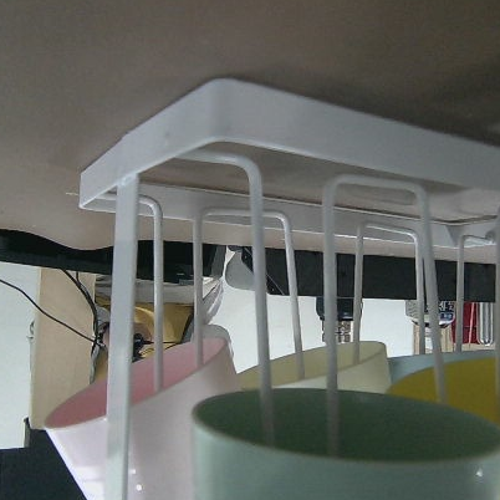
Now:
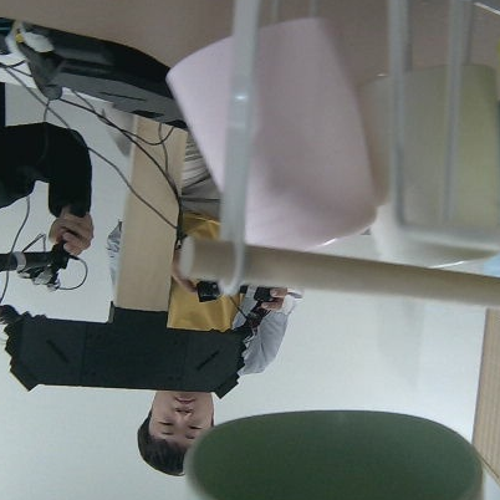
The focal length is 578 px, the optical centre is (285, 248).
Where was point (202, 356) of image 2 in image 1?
hidden
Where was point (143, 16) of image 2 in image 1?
[31, 222]
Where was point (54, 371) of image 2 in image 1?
out of view
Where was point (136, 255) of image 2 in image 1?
[50, 372]
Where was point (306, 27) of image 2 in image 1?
[188, 388]
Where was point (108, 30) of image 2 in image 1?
out of view
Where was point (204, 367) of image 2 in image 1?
hidden
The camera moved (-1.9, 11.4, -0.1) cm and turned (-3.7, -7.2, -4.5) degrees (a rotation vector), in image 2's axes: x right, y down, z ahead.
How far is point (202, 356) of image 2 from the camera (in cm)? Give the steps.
In image 1: hidden, so can't triangulate
Depth ≈ 114.7 cm
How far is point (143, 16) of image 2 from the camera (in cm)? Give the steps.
In image 1: (31, 222)
Lens distortion: small
With the camera's turn undone = (31, 222) rotated by (3.7, 7.2, 4.5) degrees = (116, 170)
Parallax in y = 170 − 16 = 154 px
Pixels from centre = 170 − 248 = -78 px
Depth = (focal length × move down − pixels from centre × move ahead) / parallax = (578 × 11.4 − (-78) × (-0.1)) / 154 = (6589.2 − 7.8) / 154 = 6581.4 / 154 = 42.7 cm
